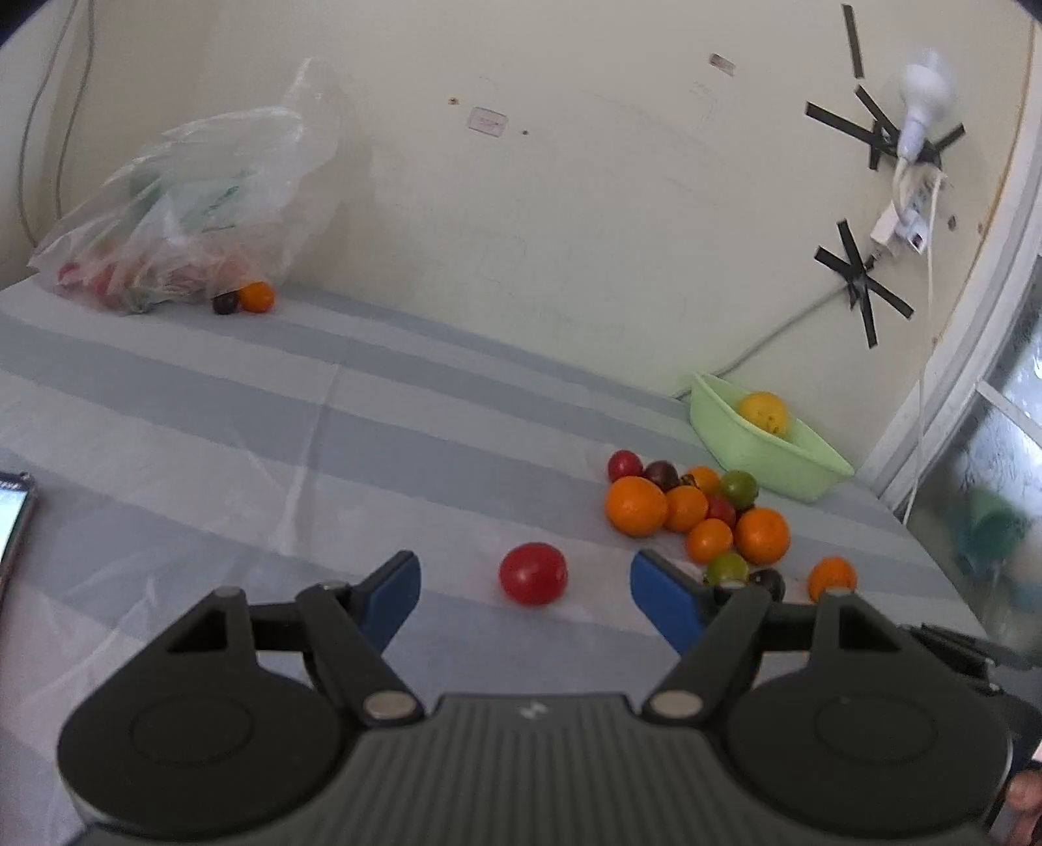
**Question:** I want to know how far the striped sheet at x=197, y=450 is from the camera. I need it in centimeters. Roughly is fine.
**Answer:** About 21 cm from the camera.

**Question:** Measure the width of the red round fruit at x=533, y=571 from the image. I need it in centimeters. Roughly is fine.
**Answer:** roughly 3 cm

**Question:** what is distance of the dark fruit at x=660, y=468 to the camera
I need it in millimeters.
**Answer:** That's 322 mm.

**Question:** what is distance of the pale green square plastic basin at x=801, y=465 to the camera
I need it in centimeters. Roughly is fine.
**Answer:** Close to 41 cm.

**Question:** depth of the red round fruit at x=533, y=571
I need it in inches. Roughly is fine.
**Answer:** About 8 in.

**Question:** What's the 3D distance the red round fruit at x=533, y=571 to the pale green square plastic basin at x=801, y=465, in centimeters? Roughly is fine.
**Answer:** Looks like 33 cm.

